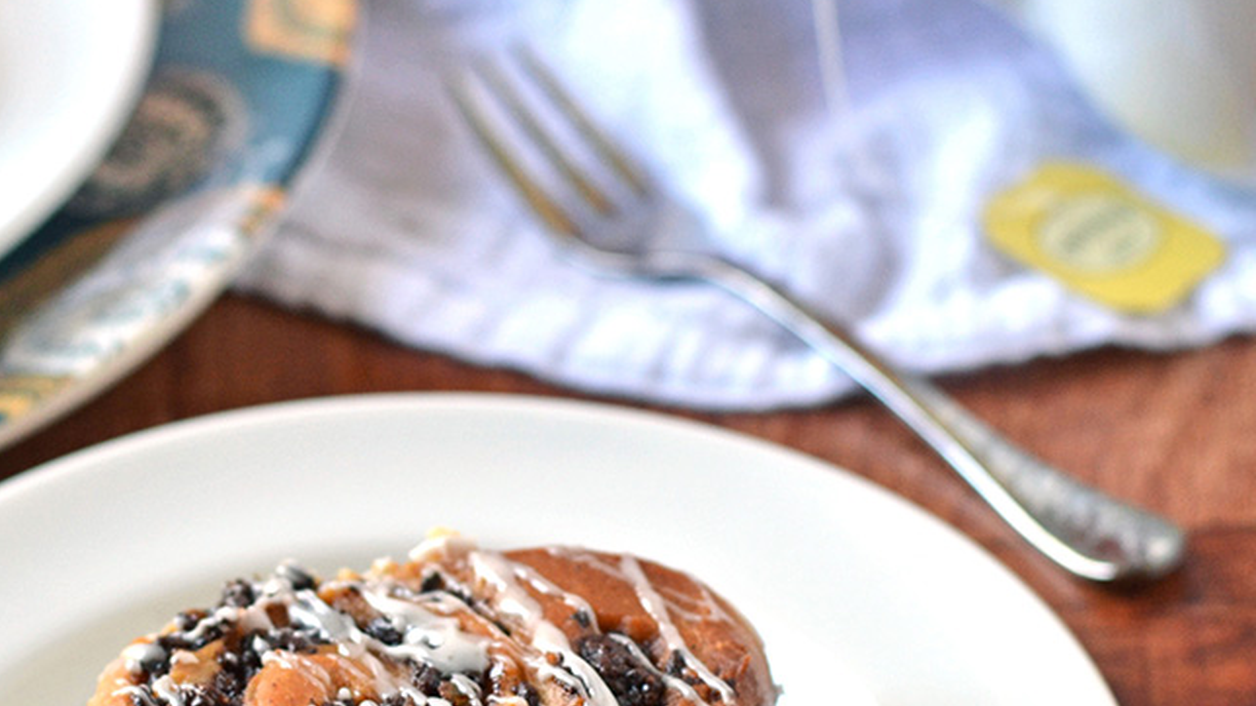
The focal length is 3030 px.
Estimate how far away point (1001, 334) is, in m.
0.48
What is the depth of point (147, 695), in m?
0.38
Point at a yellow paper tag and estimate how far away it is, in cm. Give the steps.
Location: (1100, 236)
Opposite edges: (989, 199), (1208, 274)
Size in the image = √((1208 - 989)² + (274 - 199)²) = 231 px
Actual size ≈ 3.9 cm
Distance = focal length × actual size / size in the image = 3030 × 3.9 / 231 = 51.2 cm
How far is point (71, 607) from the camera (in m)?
0.42
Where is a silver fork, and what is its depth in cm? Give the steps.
Location: (636, 248)
Opposite edges: (449, 84), (1157, 576)
Size in the image = √((1157 - 449)² + (576 - 84)²) = 862 px
Actual size ≈ 14.1 cm
Distance = focal length × actual size / size in the image = 3030 × 14.1 / 862 = 49.6 cm
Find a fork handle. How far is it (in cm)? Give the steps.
Location: (974, 449)
Opposite edges: (685, 254), (1161, 574)
Size in the image = √((1161 - 685)² + (574 - 254)²) = 574 px
Actual size ≈ 8.5 cm
Distance = focal length × actual size / size in the image = 3030 × 8.5 / 574 = 44.9 cm
